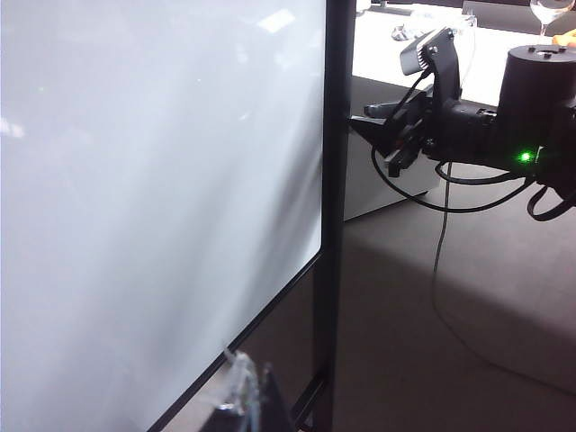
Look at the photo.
- fingertips to the whiteboard at (163, 119): 22.6cm.
